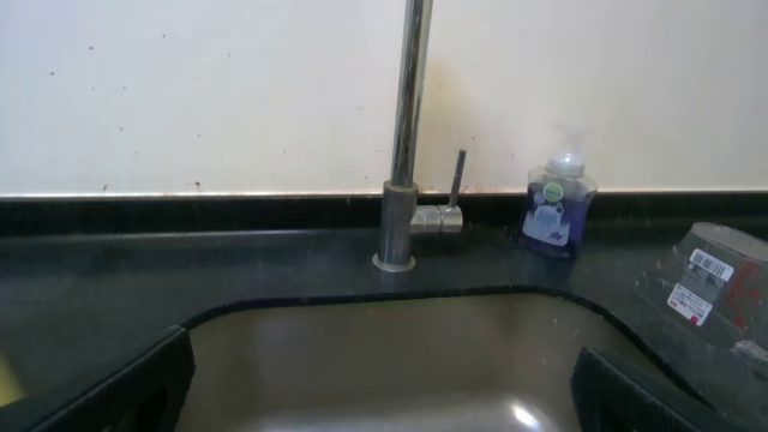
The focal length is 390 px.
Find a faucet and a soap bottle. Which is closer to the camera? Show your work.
Faucet: at (409, 220), depth: about 42.1 cm
Soap bottle: at (561, 190), depth: about 47.2 cm
Depths: 42.1 < 47.2
Closer to the camera: faucet
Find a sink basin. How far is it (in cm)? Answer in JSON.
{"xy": [454, 364], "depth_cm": 42.8}
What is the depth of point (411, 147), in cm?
40.2
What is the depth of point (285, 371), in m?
0.390
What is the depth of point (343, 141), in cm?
48.5
